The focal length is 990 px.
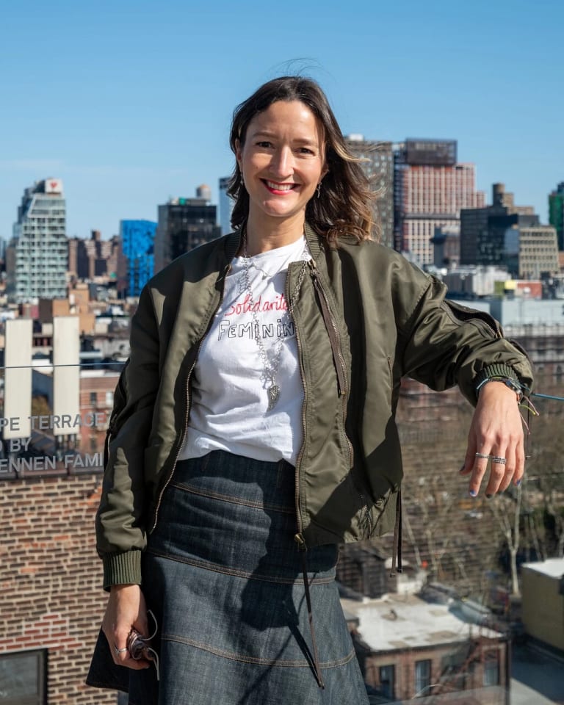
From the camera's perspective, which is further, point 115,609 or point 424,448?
point 424,448

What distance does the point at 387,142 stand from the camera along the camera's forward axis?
248 centimetres

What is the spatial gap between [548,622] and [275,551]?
9.38 feet

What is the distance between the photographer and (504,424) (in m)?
1.49

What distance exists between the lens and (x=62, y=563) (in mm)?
3762

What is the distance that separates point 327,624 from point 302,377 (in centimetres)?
43

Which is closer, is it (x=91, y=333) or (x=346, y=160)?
(x=346, y=160)

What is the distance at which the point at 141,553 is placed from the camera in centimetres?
171

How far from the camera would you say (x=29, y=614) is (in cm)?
356

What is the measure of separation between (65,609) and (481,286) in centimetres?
7116

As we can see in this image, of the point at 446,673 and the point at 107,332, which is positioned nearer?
the point at 446,673

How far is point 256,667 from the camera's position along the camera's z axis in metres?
1.64

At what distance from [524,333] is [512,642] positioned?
45.7 meters

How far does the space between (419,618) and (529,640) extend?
6.17 meters

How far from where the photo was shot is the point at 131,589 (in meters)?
1.69

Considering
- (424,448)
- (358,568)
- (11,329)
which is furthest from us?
(358,568)

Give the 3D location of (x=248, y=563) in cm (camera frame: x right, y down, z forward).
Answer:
(-6, 35, 164)

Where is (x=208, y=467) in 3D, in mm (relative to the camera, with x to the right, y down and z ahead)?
(-124, 193, 1660)

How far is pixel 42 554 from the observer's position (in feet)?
12.0

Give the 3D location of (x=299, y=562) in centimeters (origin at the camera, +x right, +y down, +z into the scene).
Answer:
(3, 35, 165)

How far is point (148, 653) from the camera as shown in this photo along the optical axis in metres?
1.69

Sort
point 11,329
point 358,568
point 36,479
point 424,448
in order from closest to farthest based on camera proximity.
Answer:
point 36,479
point 11,329
point 424,448
point 358,568

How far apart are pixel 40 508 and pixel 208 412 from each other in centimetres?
213
